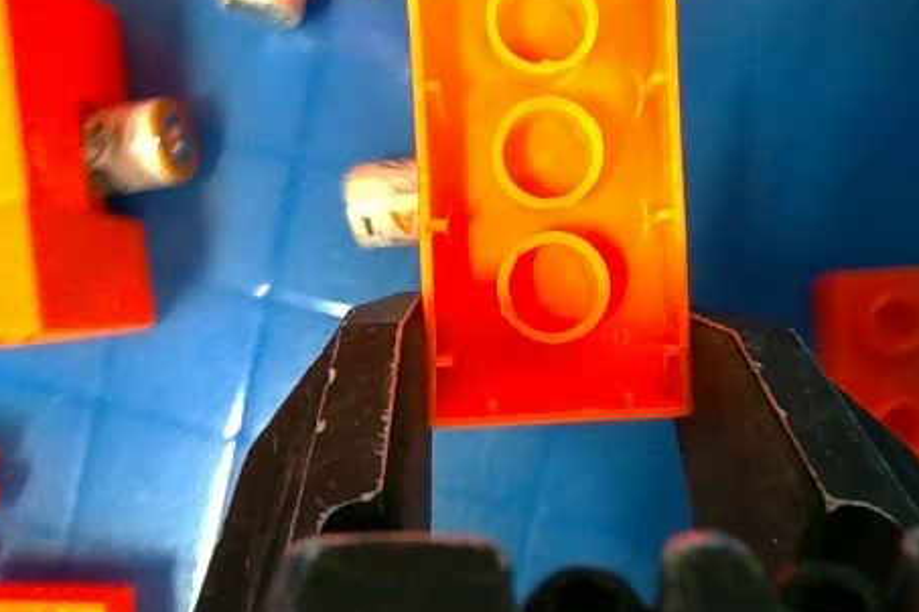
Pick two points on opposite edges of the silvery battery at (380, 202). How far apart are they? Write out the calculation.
True span ≈ 1.1 cm
Endpoints: (380, 163), (380, 246)
Apparent span = 246 - 163 = 83 px
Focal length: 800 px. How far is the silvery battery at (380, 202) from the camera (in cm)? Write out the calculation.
Depth = focal length · true span / apparent span = 800 · 1.1 / 83 = 10.6 cm
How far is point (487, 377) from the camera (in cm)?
10.4
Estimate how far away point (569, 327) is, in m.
0.103
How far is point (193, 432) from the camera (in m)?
0.140
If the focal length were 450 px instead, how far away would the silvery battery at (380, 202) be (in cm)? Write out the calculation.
Depth = focal length · true span / apparent span = 450 · 1.1 / 83 = 6.0 cm
